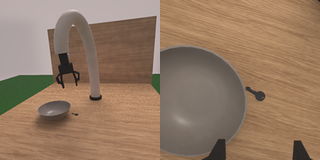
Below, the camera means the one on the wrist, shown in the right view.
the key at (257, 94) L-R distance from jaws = 6 millimeters to the left
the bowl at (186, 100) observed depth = 298 millimeters
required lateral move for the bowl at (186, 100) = left
